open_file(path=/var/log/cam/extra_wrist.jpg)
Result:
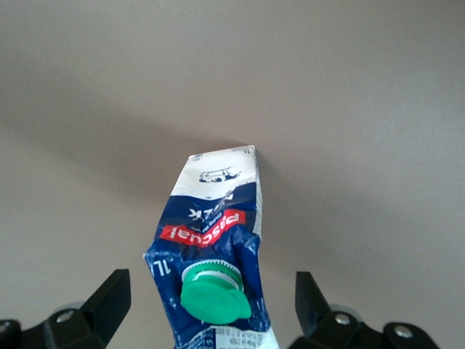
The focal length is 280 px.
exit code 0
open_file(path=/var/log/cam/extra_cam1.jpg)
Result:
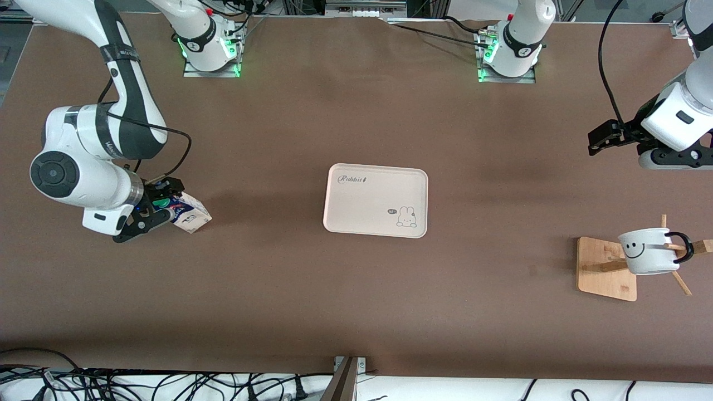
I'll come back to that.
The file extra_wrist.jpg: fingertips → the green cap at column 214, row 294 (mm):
34
